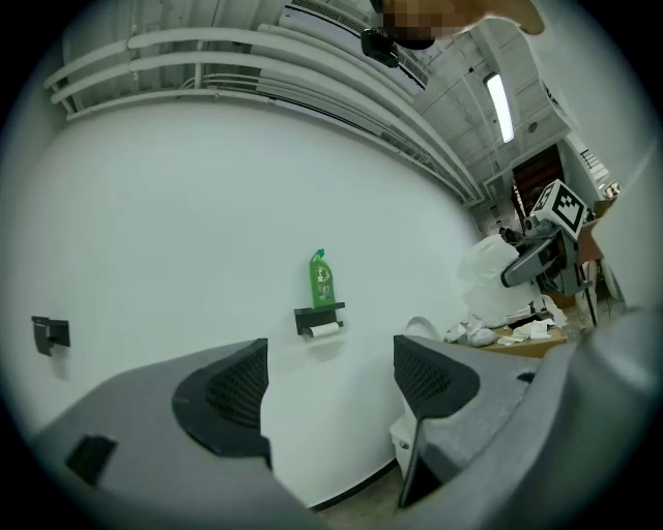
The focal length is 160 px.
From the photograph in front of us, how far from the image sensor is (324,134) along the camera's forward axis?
103.7cm

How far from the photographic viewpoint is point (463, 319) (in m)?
1.19

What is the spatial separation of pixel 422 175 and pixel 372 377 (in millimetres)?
2298

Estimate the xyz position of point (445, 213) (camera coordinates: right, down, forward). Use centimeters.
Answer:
(147.1, -64.3, 173.7)

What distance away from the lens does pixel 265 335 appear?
1.606 ft

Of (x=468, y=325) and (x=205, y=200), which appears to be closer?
(x=205, y=200)

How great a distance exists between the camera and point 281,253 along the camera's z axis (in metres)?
0.61

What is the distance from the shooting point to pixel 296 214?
27.36 inches

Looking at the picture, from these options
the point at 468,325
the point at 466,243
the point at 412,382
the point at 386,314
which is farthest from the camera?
the point at 466,243

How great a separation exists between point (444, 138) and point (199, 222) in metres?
2.90

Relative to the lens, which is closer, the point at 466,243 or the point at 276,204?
the point at 276,204

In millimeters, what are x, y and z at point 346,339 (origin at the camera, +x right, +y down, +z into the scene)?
(55, 325, 623)

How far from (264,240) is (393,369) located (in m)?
0.86

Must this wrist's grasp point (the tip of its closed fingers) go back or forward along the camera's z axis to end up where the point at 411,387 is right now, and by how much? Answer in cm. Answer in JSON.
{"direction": "back", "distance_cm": 4.8}

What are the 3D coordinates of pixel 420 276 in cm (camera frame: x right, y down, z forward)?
(60.1, 9.9, 100.1)

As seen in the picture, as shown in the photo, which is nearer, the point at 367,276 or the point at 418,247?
the point at 367,276

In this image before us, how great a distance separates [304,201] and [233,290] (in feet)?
1.69

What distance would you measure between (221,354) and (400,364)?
3.61 inches

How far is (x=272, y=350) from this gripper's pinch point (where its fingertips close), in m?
0.50

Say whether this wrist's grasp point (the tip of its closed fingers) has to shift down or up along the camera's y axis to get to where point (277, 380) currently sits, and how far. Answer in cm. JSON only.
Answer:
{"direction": "down", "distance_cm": 36.2}

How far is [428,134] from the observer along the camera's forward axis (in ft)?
3.97

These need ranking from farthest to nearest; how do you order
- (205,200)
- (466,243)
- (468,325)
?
(466,243)
(468,325)
(205,200)

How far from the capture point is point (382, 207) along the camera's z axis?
103.5 cm

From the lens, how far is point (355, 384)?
572 millimetres

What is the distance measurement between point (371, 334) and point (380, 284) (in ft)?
0.87

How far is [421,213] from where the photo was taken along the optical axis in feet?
4.34

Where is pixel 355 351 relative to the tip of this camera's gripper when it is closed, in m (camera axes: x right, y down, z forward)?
(0.089, 0.335, 0.513)
